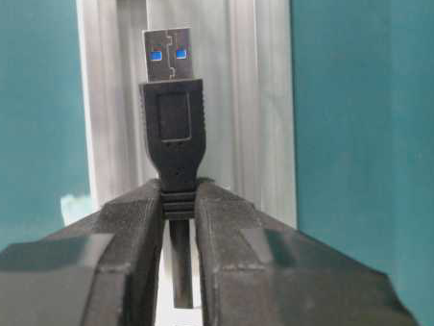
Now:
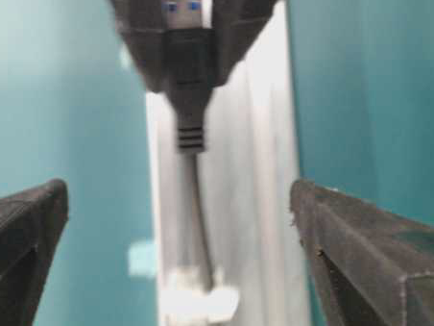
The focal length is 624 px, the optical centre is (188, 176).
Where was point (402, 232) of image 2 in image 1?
on the gripper
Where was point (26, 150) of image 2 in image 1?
out of view
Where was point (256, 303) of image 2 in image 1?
out of view
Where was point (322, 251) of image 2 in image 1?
on the gripper
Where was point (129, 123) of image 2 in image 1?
out of view
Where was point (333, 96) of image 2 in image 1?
out of view
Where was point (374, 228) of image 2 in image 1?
on the gripper
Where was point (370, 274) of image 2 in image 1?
on the gripper
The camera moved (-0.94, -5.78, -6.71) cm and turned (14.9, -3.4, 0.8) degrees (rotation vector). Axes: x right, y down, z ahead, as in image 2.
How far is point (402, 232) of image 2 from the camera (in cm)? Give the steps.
Match in image 1: it moves with the camera, so can't triangulate
Depth: about 10.3 cm
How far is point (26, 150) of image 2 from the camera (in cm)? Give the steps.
Match in image 1: out of view, so can't triangulate
Depth: about 28.1 cm
